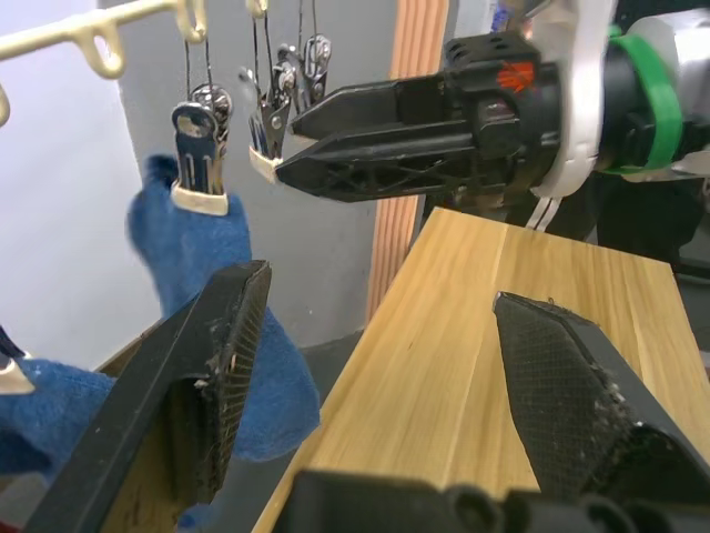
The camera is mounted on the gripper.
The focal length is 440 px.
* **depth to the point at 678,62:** 141 millimeters.
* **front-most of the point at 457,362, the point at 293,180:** The point at 293,180.
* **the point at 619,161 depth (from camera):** 155 millimeters.
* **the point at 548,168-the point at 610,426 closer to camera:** The point at 610,426.
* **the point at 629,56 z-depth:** 145 millimeters.
